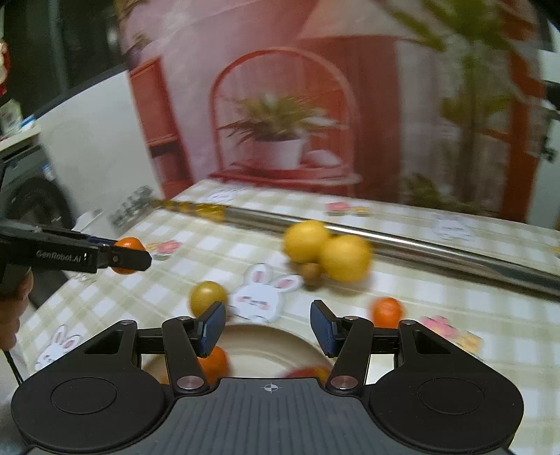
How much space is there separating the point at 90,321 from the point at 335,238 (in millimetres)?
354

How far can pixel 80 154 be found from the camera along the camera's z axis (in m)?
1.118

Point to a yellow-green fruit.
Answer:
(208, 298)

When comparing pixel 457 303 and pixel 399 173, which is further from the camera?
pixel 399 173

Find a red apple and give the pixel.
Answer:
(307, 373)

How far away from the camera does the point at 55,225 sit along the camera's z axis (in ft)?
3.611

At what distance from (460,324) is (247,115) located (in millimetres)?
666

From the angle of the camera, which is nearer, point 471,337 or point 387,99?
point 471,337

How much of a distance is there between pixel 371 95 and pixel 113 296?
0.644 meters

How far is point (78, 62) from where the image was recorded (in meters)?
1.651

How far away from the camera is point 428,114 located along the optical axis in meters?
0.452

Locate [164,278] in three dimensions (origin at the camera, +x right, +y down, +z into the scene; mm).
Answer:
(-152, 49, 361)

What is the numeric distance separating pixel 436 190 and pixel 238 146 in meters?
0.553

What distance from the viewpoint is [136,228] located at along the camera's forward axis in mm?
514

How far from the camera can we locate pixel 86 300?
13.53 inches

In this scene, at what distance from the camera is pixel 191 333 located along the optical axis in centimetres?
9.8

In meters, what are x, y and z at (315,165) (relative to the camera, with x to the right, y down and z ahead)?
(0.123, -0.209, 0.660)

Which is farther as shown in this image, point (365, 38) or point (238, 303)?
point (365, 38)

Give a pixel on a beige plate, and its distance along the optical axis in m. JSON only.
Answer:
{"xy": [266, 345], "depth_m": 0.232}

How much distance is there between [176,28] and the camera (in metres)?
0.531
